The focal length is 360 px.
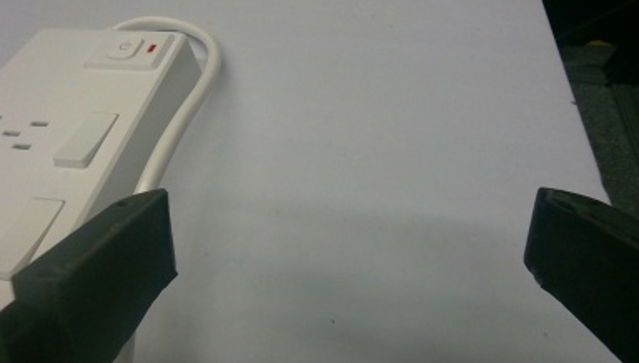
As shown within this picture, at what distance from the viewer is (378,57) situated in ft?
0.680

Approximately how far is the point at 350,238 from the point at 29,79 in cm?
17.1

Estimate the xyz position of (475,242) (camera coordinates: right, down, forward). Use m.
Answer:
(0.060, 0.023, 0.141)

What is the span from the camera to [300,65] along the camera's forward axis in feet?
0.675

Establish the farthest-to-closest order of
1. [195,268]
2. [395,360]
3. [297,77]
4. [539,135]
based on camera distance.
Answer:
[297,77] → [539,135] → [195,268] → [395,360]

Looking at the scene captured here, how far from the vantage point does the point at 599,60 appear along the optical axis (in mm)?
1155

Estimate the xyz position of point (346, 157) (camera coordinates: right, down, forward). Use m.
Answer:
(0.013, -0.011, 0.167)

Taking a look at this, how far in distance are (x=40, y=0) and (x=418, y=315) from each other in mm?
330

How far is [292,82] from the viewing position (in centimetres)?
19.8

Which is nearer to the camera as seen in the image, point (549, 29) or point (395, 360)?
point (395, 360)

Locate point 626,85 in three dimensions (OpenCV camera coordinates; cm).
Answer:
(97.0, -30.3, 114.7)

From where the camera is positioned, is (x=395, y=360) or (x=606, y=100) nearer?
(x=395, y=360)

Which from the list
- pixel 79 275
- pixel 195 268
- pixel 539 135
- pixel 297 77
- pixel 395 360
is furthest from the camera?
pixel 297 77

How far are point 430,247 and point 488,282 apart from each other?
23 mm

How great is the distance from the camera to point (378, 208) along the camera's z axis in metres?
0.151

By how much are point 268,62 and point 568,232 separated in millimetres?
174

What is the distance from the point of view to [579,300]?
3.01 inches

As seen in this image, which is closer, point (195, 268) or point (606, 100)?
point (195, 268)

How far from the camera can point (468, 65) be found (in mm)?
201

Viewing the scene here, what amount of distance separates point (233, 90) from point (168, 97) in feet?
0.115

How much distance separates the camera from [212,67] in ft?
0.599

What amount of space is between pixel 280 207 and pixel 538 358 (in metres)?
0.105

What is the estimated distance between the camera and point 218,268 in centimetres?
13.8
